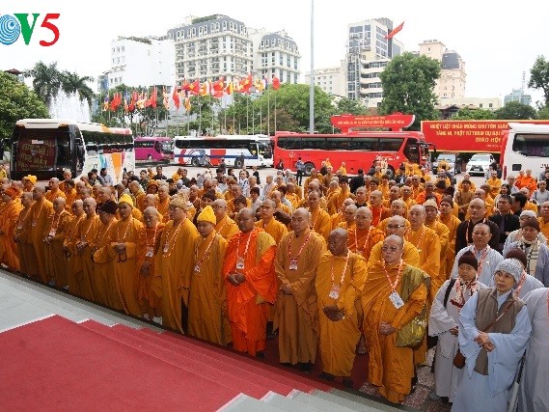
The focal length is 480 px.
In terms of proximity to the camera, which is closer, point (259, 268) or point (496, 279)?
point (496, 279)

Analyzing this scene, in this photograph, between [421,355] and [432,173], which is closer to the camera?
[421,355]

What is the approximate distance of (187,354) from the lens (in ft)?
13.7

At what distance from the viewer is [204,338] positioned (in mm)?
5175

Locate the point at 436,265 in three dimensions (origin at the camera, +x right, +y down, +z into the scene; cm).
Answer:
(171, 63, 500)

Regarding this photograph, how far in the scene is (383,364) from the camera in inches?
160

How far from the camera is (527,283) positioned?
3.84 meters

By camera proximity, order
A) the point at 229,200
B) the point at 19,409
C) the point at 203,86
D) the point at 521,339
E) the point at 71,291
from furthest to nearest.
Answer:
the point at 203,86 → the point at 229,200 → the point at 71,291 → the point at 521,339 → the point at 19,409

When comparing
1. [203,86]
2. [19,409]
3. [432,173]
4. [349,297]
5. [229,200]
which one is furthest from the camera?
[203,86]

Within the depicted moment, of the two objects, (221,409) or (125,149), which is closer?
(221,409)

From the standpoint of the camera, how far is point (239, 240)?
4996 millimetres

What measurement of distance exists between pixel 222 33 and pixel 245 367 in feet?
189

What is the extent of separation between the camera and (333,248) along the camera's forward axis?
426cm

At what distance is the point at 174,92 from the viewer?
44.5 meters

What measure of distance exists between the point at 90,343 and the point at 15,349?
1.55 feet

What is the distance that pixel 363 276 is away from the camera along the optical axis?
424 centimetres

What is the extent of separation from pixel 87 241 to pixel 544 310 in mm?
5188

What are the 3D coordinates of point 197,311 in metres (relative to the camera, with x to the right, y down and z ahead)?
(-0.84, 1.14, 5.17)

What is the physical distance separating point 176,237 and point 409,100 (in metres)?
41.1

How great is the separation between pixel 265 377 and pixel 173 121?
67275 millimetres

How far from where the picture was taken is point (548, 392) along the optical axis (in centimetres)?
329

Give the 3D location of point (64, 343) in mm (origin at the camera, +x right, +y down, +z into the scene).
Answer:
(-1467, 962, 3336)

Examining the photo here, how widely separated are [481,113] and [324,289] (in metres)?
54.0
